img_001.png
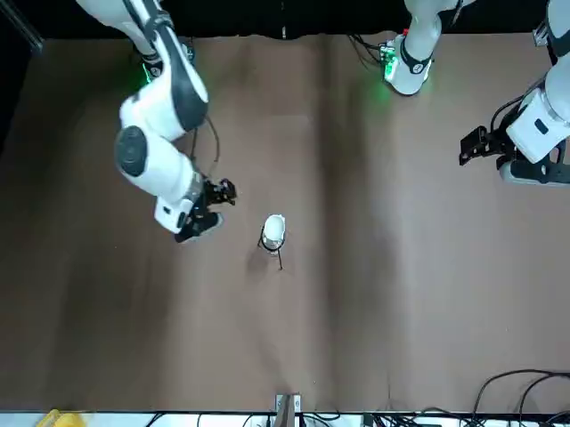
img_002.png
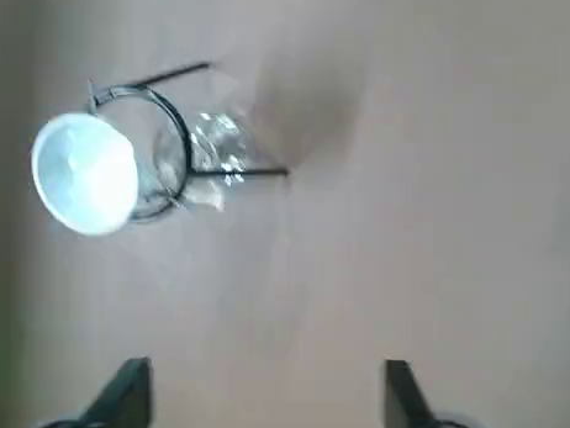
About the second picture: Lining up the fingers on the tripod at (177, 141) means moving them 0.097 m left and 0.079 m up.
